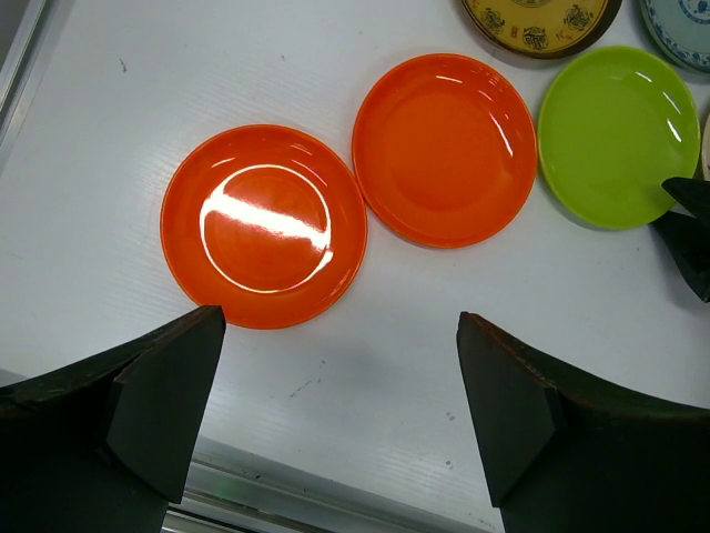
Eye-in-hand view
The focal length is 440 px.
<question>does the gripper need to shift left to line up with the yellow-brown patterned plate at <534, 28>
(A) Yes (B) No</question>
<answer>B</answer>
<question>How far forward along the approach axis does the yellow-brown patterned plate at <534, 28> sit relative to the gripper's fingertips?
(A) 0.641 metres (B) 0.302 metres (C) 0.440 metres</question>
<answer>B</answer>
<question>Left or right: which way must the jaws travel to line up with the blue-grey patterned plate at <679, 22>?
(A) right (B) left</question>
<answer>A</answer>
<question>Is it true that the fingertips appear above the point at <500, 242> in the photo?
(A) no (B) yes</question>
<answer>A</answer>
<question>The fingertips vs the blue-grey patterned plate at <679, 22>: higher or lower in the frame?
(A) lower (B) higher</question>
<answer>A</answer>
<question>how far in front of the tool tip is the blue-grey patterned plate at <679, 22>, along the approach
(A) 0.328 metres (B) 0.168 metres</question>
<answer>A</answer>
